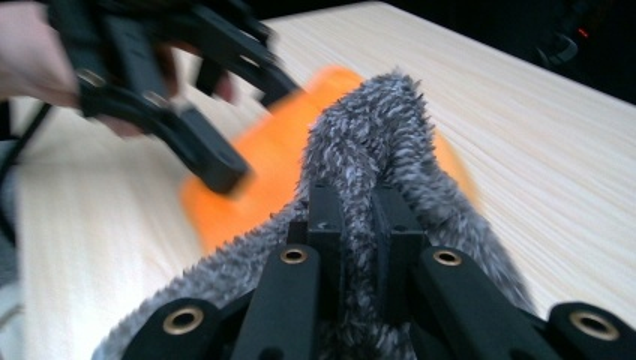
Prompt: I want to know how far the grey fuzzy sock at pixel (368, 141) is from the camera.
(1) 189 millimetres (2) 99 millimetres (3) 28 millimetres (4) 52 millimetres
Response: 2

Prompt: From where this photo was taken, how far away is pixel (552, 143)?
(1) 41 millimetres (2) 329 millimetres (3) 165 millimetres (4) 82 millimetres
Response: 2

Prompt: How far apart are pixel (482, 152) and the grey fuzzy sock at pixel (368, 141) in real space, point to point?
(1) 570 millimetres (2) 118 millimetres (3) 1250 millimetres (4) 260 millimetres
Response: 4

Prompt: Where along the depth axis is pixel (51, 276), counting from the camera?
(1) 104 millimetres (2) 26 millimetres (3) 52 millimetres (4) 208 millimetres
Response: 4

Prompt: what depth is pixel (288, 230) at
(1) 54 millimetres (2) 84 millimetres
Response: 2

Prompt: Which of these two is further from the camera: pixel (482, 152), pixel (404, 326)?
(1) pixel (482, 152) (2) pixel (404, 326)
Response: 1

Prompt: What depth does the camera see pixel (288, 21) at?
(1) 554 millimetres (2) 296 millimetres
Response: 1

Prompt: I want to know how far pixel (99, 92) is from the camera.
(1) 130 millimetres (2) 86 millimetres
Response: 1

